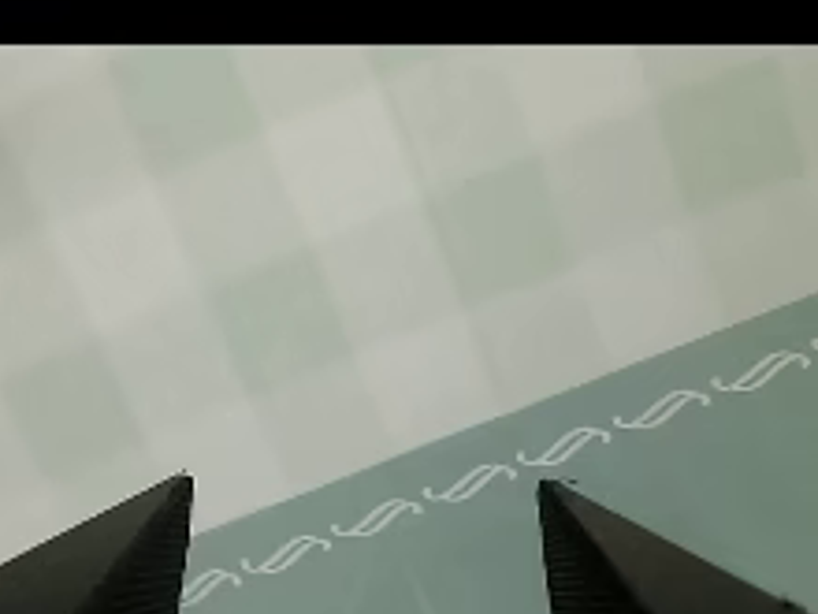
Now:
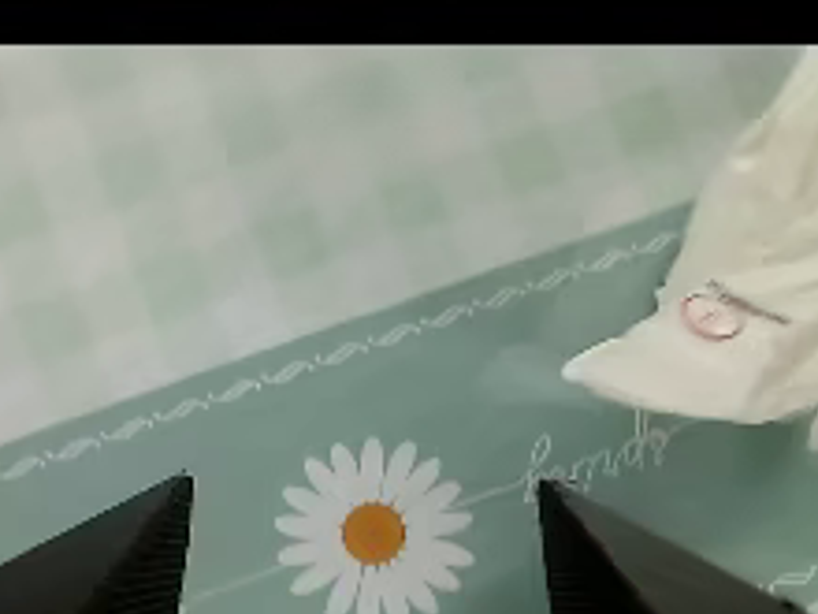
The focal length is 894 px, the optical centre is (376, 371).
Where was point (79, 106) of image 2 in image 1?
out of view
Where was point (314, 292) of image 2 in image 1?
[316, 405]
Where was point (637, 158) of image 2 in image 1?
out of view
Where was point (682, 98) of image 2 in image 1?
out of view
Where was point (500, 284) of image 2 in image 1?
[653, 380]
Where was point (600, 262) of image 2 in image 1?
out of view
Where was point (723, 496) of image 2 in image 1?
out of view
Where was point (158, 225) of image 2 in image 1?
[25, 295]
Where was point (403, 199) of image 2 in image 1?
[474, 226]
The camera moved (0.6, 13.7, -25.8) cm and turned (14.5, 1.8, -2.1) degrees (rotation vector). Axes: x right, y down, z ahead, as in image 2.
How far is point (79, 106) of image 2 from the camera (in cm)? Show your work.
Same point in image 1: out of view, so can't triangulate
Depth by eye ≈ 56.0 cm
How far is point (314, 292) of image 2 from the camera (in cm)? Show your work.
Same point in image 1: (316, 405)
Lens distortion: small
With the camera's turn undone = (316, 405) rotated by (-14.5, -1.8, 2.1) degrees = (279, 636)
Parallax in y = 636 - 292 = 344 px
Pixels from centre = 636 - 371 = 265 px
Depth = (focal length × move down - pixels from centre × move ahead) / parallax = (894 × 13.7 - 265 × (-25.8)) / 344 = (12247.8 - (-6837)) / 344 = 19084.8 / 344 = 55.5 cm
